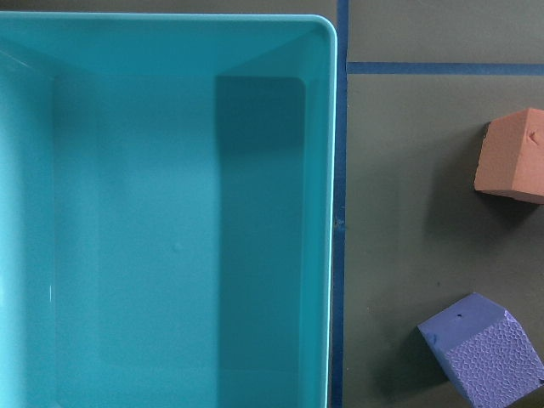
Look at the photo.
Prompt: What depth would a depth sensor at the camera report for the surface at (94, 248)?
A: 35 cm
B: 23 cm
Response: A: 35 cm

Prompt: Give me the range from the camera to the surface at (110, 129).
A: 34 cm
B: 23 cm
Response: A: 34 cm

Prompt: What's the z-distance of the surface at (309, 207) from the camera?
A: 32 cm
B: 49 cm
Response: A: 32 cm

